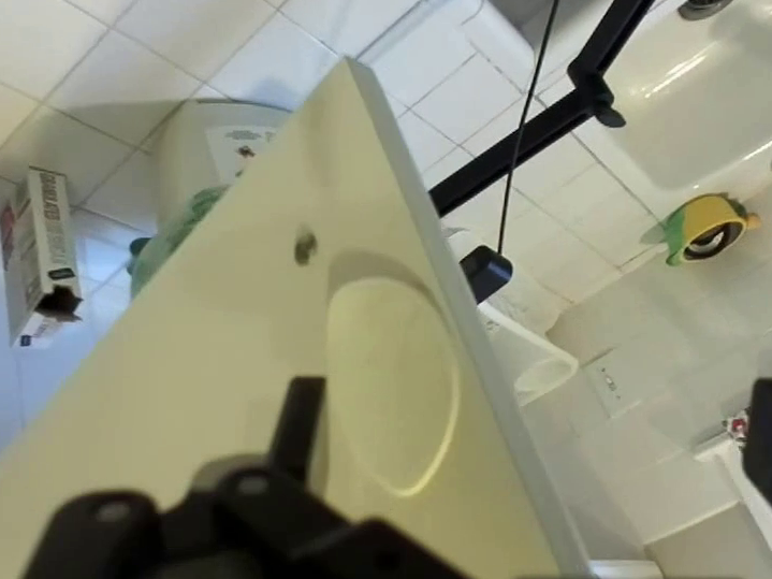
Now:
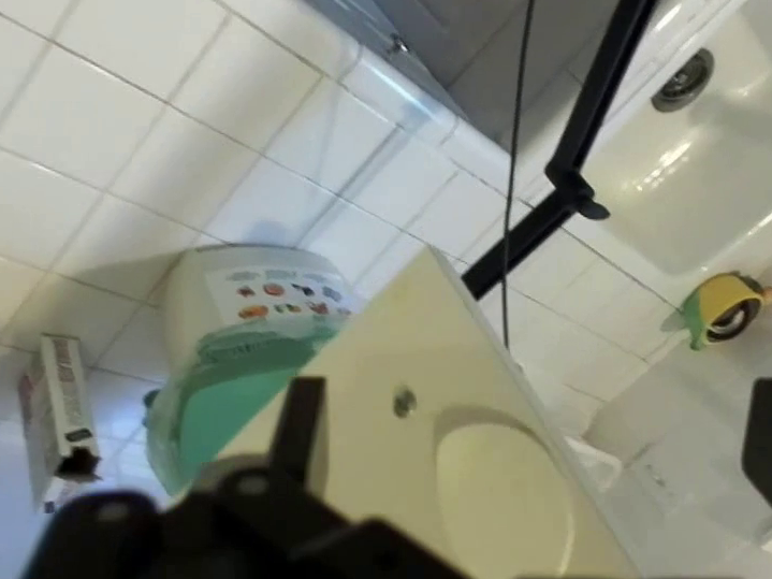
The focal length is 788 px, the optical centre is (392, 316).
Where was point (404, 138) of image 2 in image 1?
[426, 12]
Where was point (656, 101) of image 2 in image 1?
[683, 8]
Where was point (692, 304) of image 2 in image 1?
[675, 220]
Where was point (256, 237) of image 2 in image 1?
[260, 96]
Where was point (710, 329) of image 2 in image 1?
[688, 247]
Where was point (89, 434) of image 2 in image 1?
[72, 274]
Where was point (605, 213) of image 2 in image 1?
[621, 122]
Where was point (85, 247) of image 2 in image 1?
[82, 82]
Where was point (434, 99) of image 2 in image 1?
out of view
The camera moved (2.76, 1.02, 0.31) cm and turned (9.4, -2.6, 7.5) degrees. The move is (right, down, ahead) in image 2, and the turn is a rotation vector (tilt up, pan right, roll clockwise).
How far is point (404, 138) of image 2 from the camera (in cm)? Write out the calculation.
Match in image 1: (426, 12)
Lens distortion: small
With the camera's turn undone = (426, 12) rotated by (-9.4, 2.6, -7.5) degrees = (429, 148)
Disparity in x = 429 - 404 = 25 px
Pixels from centre = 429 - 392 = 37 px
Depth = (focal length · move right - pixels from centre · move ahead) / disparity = (788 · 2.76 - 37 · 0.31) / 25 = (2174.88 - 11.47) / 25 = 2163.41 / 25 = 86.5 cm
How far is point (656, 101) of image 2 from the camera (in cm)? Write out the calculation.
Match in image 1: (683, 8)
Lens distortion: small
With the camera's turn undone = (683, 8) rotated by (-9.4, 2.6, -7.5) degrees = (675, 110)
Disparity in x = 675 - 656 = 19 px
Pixels from centre = 675 - 392 = 283 px
Depth = (focal length · move right - pixels from centre · move ahead) / disparity = (788 · 2.76 - 283 · 0.31) / 19 = (2174.88 - 87.73) / 19 = 2087.15 / 19 = 109.9 cm
